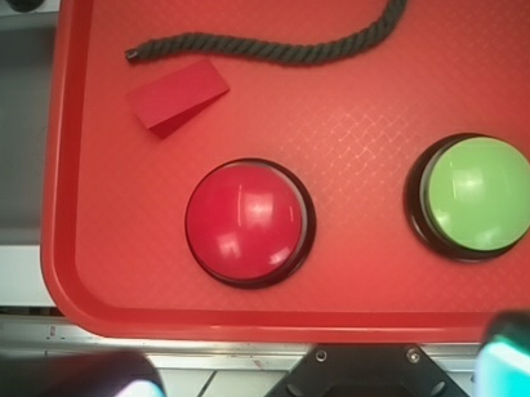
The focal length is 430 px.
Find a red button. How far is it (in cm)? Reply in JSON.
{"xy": [248, 218], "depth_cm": 26.7}
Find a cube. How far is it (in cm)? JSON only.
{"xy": [177, 96], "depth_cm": 29.4}
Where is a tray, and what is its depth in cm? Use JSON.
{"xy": [348, 308], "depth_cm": 29.2}
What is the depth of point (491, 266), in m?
0.296
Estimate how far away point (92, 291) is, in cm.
28.9
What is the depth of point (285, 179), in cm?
27.6
